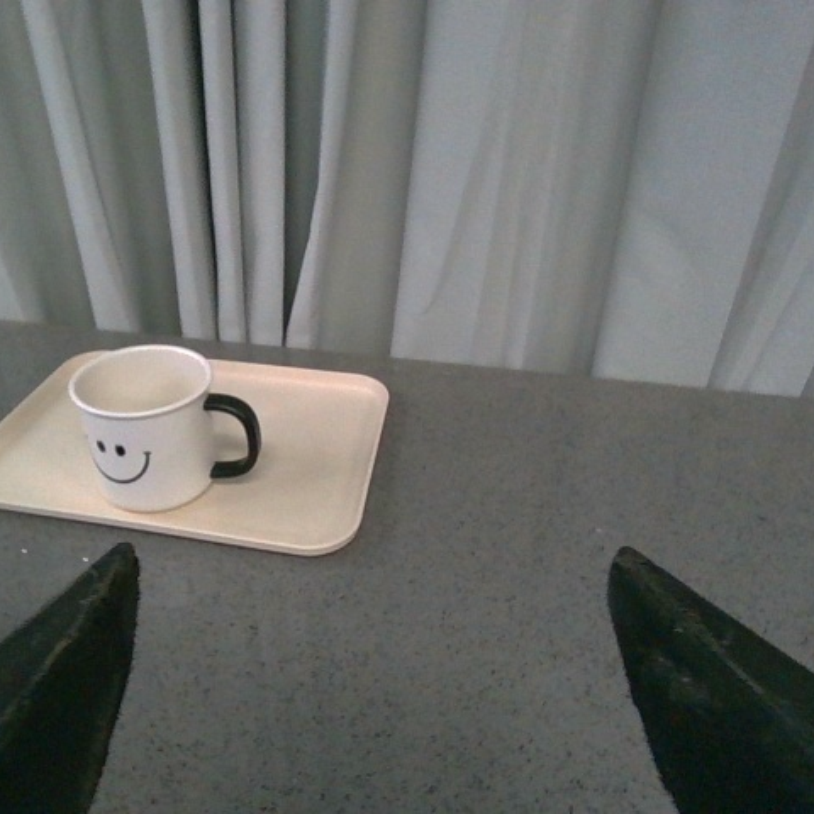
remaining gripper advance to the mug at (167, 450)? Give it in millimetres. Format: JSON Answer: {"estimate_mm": 299}
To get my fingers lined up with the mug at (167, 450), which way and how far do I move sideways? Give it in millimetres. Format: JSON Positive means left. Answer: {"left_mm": 110}
